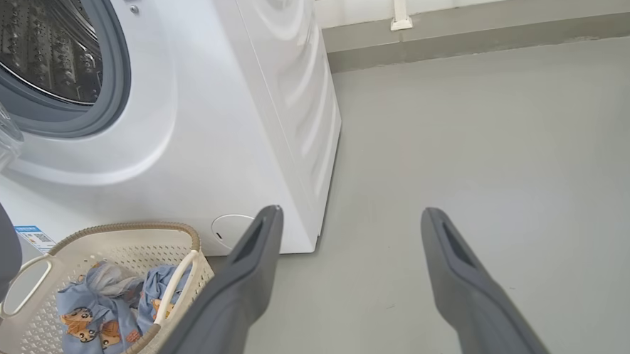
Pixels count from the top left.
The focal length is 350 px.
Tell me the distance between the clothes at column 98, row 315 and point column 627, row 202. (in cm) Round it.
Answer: Approximately 82 cm.
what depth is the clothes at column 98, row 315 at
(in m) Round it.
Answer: About 0.53 m.
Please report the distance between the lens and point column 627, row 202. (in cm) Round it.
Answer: I'd say 51 cm.
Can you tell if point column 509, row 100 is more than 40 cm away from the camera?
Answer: yes
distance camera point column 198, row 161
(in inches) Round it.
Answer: Around 19 in.
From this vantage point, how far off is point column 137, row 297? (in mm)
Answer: Roughly 595 mm from the viewpoint.
